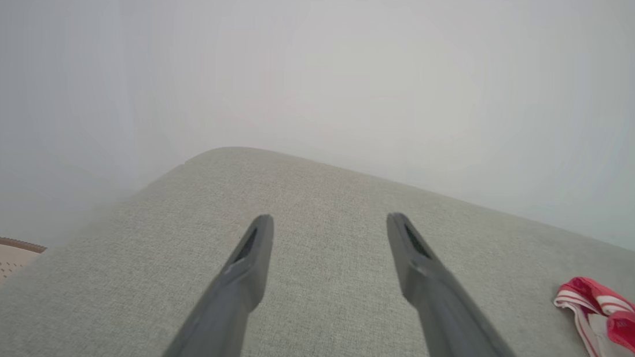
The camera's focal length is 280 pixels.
Prompt: Please tell me whether pixel (281, 267) or pixel (253, 297) is farther from the camera.
Response: Of the two, pixel (281, 267) and pixel (253, 297), the farther is pixel (281, 267).

Prompt: What distance is pixel (59, 332) from the camera at?
Response: From the look of it, pixel (59, 332) is 200 mm from the camera.

Prompt: Depth to pixel (105, 129), please.
Response: Pixel (105, 129) lies at roughly 735 mm from the camera.

Prompt: I'd like the distance from the camera to pixel (290, 82).
Response: The z-distance from the camera to pixel (290, 82) is 627 mm.

Prompt: Give the depth of pixel (411, 152) relative to the camera.
Response: The range from the camera to pixel (411, 152) is 640 mm.

Prompt: Work out how far pixel (351, 98) is from the camera's viewpoint.
Response: The z-distance from the camera to pixel (351, 98) is 615 mm.

Prompt: So how far is pixel (253, 297) from pixel (411, 152)?
Response: Pixel (253, 297) and pixel (411, 152) sit about 610 mm from each other.

